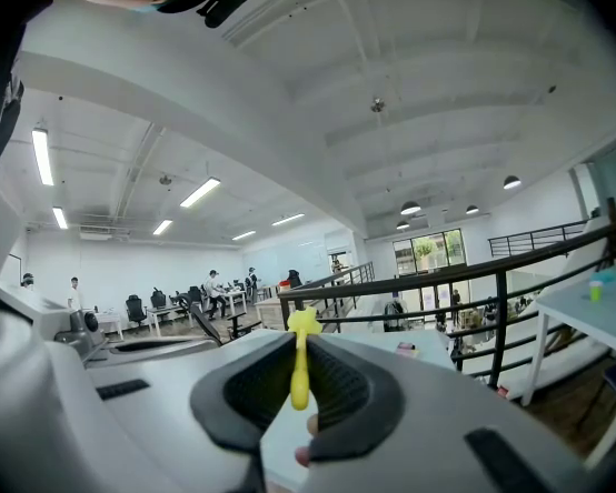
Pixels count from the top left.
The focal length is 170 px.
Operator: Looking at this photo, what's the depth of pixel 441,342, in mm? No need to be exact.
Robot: 554
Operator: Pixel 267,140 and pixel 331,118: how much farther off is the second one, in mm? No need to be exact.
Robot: 1217
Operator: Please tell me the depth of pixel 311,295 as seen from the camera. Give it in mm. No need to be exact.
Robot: 1167
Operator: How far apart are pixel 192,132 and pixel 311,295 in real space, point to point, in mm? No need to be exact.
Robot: 1404
